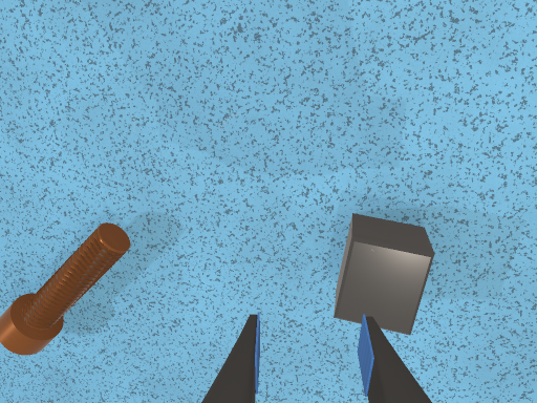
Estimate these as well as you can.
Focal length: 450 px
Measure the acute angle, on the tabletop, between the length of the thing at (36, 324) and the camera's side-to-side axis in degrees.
approximately 45 deg
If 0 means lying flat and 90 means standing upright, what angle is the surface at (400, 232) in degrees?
approximately 90 deg
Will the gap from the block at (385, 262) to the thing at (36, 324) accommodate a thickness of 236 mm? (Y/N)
N
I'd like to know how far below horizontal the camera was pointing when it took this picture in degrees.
approximately 69 deg
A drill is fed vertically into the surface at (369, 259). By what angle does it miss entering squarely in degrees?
approximately 0 deg
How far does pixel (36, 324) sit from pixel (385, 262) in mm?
approximately 195 mm
